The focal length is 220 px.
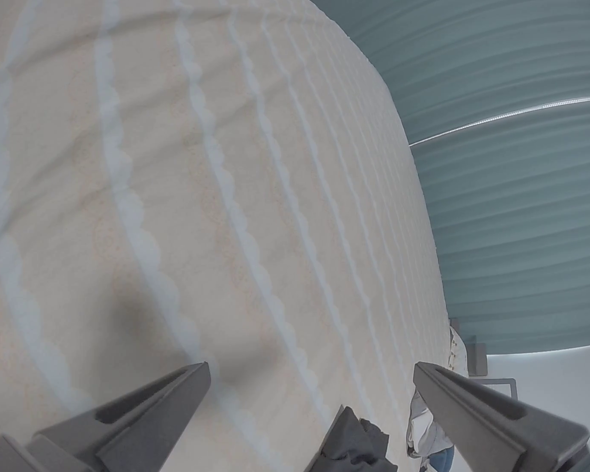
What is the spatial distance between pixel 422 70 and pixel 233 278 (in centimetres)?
173.9

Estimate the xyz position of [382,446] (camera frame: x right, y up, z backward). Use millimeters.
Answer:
(143, -346, -255)

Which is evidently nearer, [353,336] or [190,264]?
[190,264]

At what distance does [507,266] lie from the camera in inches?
43.17

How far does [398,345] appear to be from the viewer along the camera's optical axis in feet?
1.30

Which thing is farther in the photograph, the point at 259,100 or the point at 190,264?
the point at 259,100

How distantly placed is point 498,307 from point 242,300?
1.86m

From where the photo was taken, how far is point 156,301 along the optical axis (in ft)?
0.39

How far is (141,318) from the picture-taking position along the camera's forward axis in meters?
0.11

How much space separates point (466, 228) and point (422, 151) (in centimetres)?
59.0

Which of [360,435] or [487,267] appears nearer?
[360,435]

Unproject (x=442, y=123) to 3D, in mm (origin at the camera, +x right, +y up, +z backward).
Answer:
(922, 743, -1184)

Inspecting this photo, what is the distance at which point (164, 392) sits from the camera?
5.9 centimetres

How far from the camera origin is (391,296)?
404mm

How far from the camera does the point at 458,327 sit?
4.408 feet

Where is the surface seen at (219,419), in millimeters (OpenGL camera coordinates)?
(-56, -127, -123)

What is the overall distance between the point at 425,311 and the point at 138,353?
76.3 centimetres

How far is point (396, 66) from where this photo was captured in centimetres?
124.1

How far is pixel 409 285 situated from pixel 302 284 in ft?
1.39

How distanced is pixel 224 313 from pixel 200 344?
2.8 centimetres

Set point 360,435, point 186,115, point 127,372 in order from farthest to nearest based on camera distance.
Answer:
point 360,435
point 186,115
point 127,372

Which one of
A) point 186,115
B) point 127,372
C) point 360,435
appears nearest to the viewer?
point 127,372

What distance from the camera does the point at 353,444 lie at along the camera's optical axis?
18.1cm
